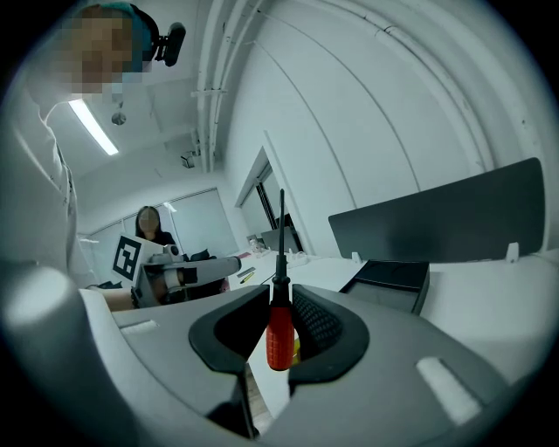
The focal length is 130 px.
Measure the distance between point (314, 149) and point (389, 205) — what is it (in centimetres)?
52.3

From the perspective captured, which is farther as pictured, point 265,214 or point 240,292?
point 265,214

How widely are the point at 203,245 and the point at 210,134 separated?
222.6 cm

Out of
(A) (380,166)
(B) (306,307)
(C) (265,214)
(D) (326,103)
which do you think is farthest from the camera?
(C) (265,214)

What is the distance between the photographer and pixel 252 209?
7.858ft

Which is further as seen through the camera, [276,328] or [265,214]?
[265,214]

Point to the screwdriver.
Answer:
(279,336)

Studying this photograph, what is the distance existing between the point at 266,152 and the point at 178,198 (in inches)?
103.73

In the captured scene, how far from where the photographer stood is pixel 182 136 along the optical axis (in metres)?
2.372

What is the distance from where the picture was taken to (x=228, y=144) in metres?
2.124

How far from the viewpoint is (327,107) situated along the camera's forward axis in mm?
530

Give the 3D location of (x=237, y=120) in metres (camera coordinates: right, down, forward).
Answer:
(-0.593, -1.363, 1.488)

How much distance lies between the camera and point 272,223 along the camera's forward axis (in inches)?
74.18

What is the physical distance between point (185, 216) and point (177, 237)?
49.3 centimetres

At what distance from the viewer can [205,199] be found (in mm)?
2786

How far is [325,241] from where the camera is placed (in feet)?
2.903

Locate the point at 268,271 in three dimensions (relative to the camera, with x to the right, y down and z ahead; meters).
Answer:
(-0.091, 0.380, 0.942)

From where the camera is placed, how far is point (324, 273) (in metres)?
0.613
